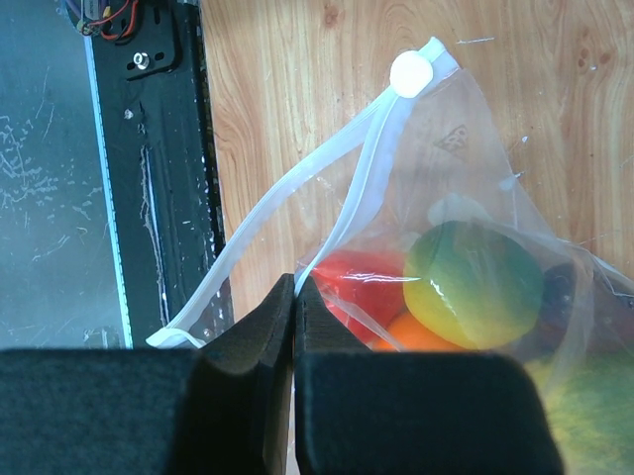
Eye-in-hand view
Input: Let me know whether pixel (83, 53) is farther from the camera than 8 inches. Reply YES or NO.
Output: YES
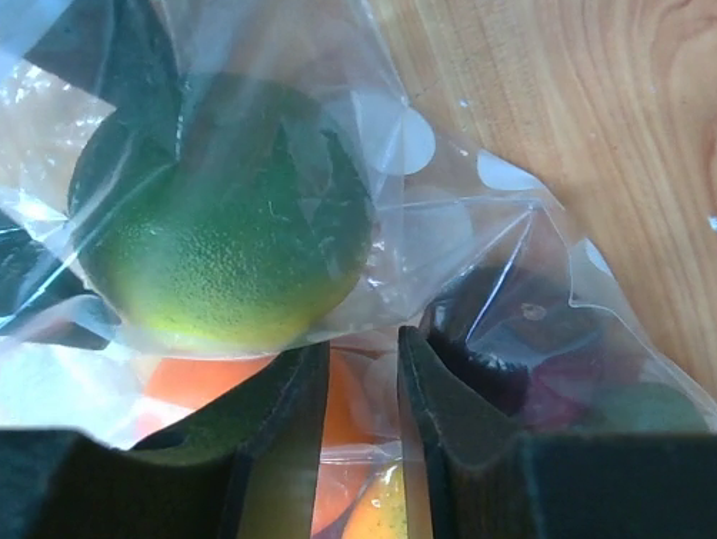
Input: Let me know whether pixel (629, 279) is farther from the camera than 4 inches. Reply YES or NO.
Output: YES
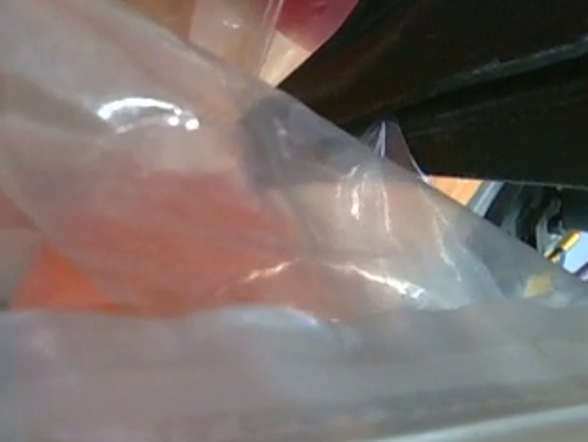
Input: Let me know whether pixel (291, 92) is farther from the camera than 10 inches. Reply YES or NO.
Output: NO
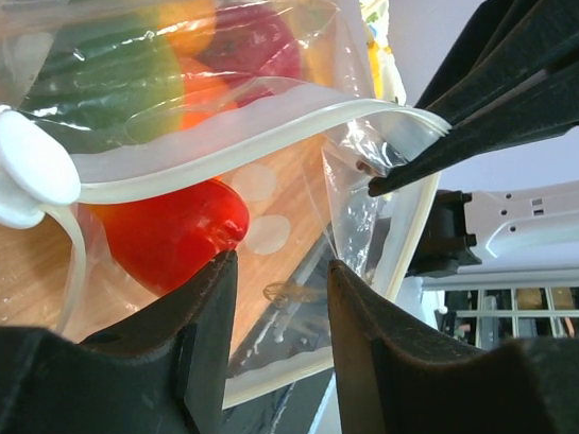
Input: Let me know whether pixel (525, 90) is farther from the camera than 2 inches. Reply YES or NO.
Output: YES
